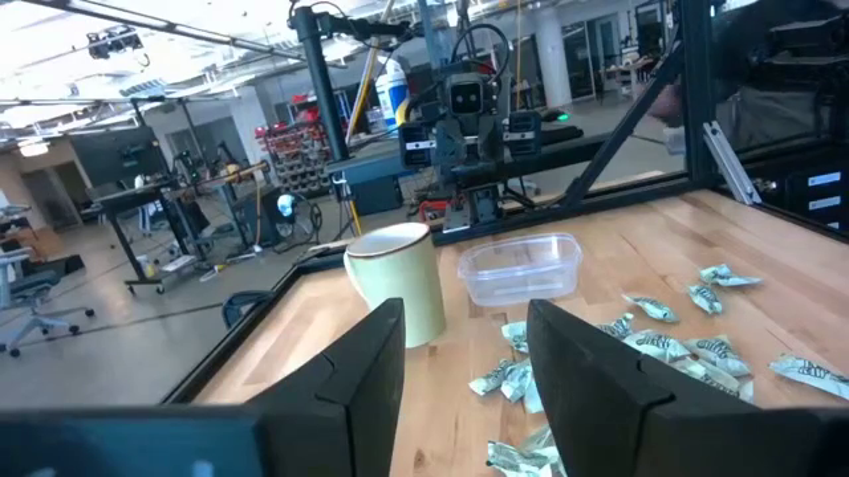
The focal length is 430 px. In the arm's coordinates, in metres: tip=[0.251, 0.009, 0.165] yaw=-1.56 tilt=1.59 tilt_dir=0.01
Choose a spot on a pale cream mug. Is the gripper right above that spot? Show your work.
Pale cream mug: pixel (381, 263)
Spot straight below the gripper: below the picture
Gap right in the picture: about -0.073 m
Gap up in the picture: about 0.258 m
Picture right, in the arm's axes = (cos(yaw), sin(yaw)) = (cos(-1.56), sin(-1.56)) = (0.011, -1.000)
Picture up, in the arm's axes = (-sin(yaw), cos(yaw)) = (1.000, 0.011)
Move = gap right * picture right + gap up * picture up = -0.073 * (0.011, -1.000) + 0.258 * (1.000, 0.011) = (0.257, 0.076) m
Target = tip + move = (0.251, 0.009) + (0.257, 0.076) = (0.508, 0.085) m
Length of the move = sqrt(0.257^2 + 0.076^2) = 0.268 m
Lined up (within 0.02 m)? 0.268 >= 0.02, so no
